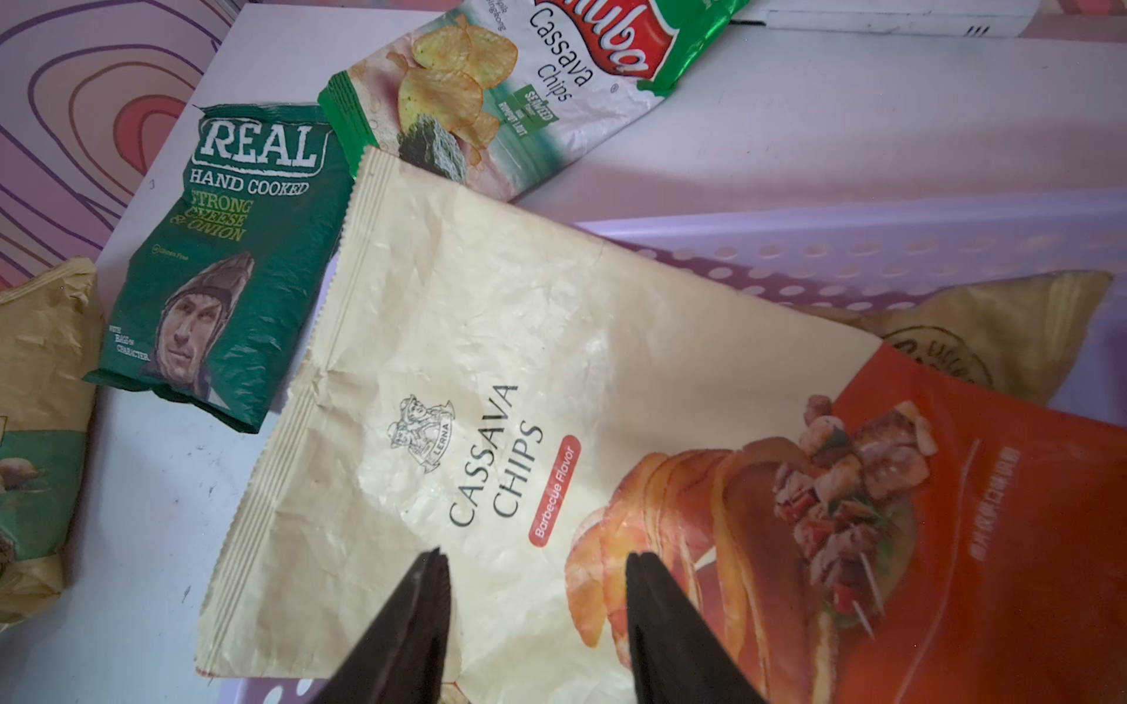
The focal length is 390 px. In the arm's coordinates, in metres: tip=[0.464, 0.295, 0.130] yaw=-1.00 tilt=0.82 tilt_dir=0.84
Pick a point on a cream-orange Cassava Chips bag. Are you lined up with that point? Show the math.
Cream-orange Cassava Chips bag: pixel (549, 409)
Where the gripper would land if lowered straight down: (590, 547)
Offset right in the image ≈ -0.013 m
Offset up in the image ≈ 0.048 m
Image right, in the arm's axes = (cos(yaw), sin(yaw)) = (cos(-1.00), sin(-1.00)) = (0.540, -0.841)
Image up, in the arm's axes = (-sin(yaw), cos(yaw)) = (0.841, 0.540)
Move = offset right × image right + offset up × image up = -0.013 × (0.540, -0.841) + 0.048 × (0.841, 0.540) = (0.033, 0.037) m
Goal = tip + move = (0.464, 0.295) + (0.033, 0.037) = (0.497, 0.332) m
Length of the move = √(0.033² + 0.037²) = 0.050 m
Lined up (within 0.02 m)? 0.050 ≥ 0.02, so no
